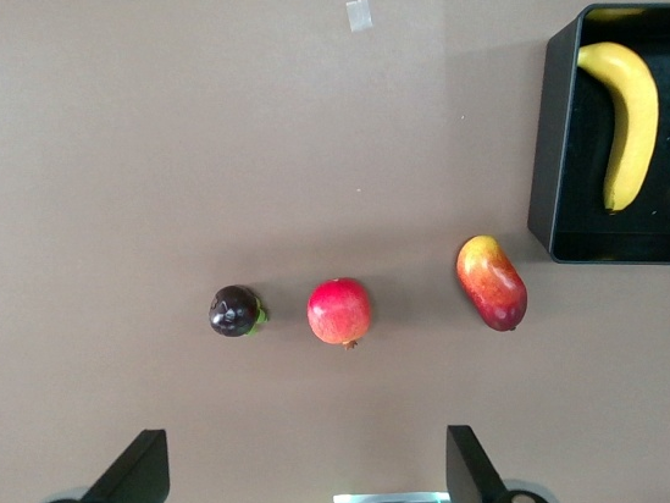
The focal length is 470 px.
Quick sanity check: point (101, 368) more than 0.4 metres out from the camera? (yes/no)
yes

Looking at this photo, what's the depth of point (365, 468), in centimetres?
~67.6 centimetres

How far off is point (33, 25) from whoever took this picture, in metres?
~0.543 metres

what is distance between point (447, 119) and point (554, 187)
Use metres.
~0.145 metres

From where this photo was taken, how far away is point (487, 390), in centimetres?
~63.1 centimetres

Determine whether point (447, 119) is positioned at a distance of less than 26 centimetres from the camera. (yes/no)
no

